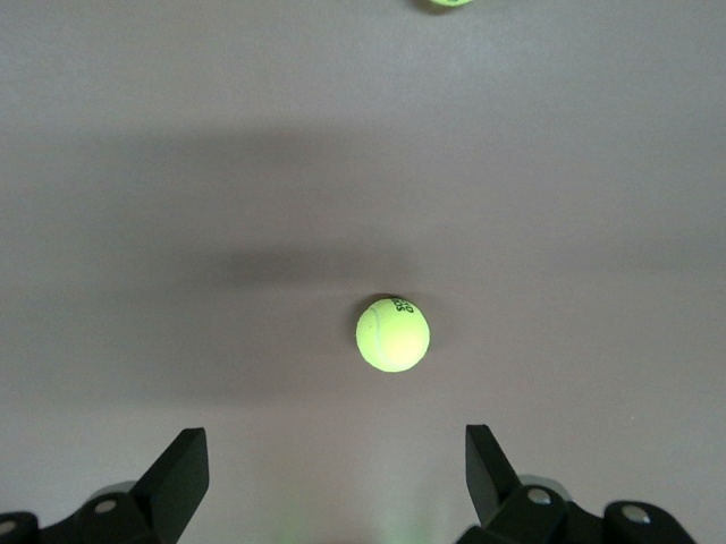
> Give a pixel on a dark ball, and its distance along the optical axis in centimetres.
I can't find the dark ball in this picture.
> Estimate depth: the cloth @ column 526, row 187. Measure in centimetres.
I don't see any cloth in this image.
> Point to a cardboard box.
I can't answer that: there isn't a cardboard box in the photo.
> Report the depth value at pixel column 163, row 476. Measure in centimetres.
Somewhere near 11.7 cm.
